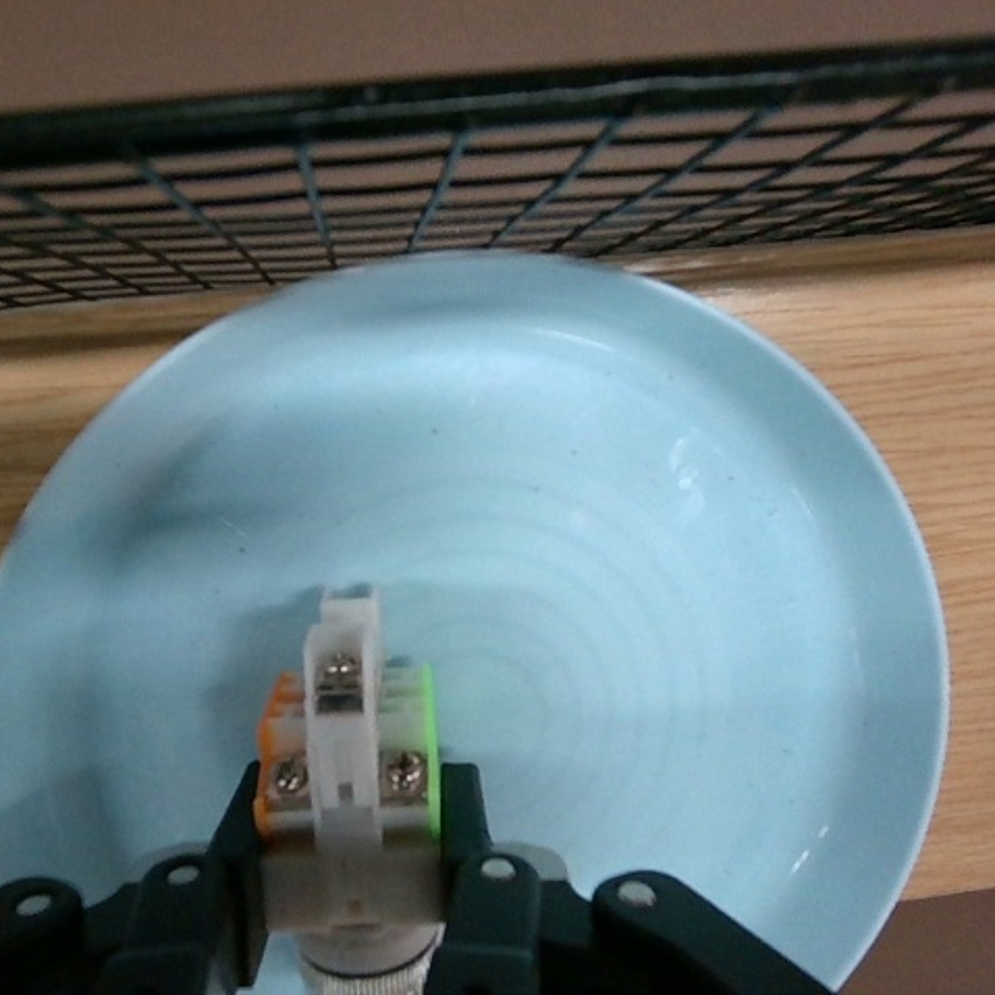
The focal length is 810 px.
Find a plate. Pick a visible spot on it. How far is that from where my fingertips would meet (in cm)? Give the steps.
Where the fingertips would meet: pixel (363, 809), depth: about 16.4 cm
Plate: pixel (644, 549), depth: about 16.6 cm
Forward = object depth - fingertip depth = 16.6 - 16.4 = 0.2 cm
Right of the fingertips: about 5.8 cm
Down from the fingertips: about -5.3 cm
Distance = sqrt(forward^2 + right^2 + down^2) = sqrt(0.2^2 + 5.8^2 + (-5.3)^2) = 7.9 cm
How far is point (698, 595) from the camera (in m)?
0.169
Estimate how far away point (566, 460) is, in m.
0.161
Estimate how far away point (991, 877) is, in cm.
19.2
